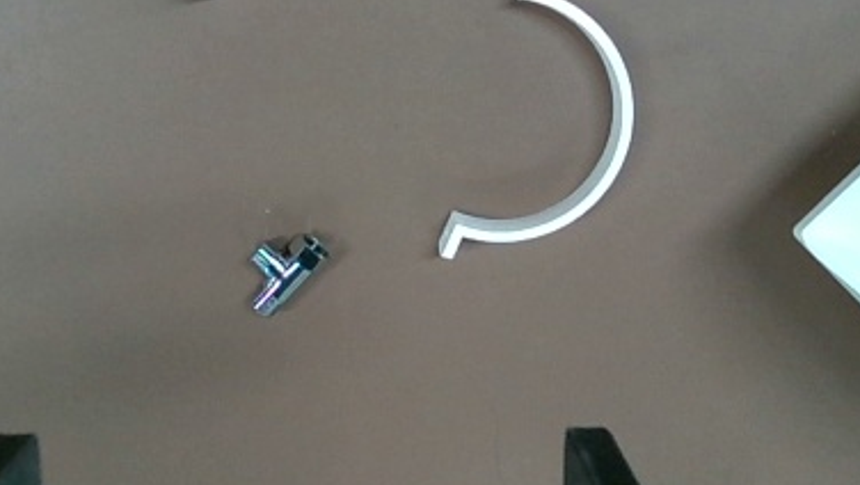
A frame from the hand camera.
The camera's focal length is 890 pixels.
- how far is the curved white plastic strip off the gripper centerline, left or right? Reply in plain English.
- Just about 8.4 cm to the right.
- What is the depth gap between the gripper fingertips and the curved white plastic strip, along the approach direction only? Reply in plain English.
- 39.4 cm in the pointing direction.
